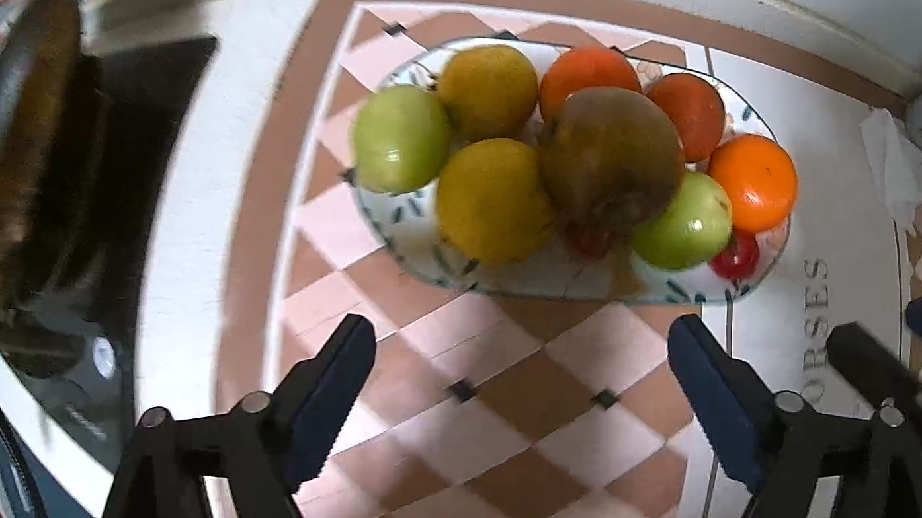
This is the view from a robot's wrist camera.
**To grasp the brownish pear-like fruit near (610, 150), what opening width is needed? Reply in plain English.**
In reality, the brownish pear-like fruit near (610, 150) is 6.1 cm wide.

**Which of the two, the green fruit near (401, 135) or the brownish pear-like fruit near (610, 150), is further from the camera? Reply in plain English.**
Out of the green fruit near (401, 135) and the brownish pear-like fruit near (610, 150), the one further from the camera is the green fruit.

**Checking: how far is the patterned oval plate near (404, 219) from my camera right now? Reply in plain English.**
The depth at the patterned oval plate near (404, 219) is 21.7 cm.

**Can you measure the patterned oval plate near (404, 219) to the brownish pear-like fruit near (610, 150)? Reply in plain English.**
The 3D distance between the patterned oval plate near (404, 219) and the brownish pear-like fruit near (610, 150) comes to 12.1 cm.

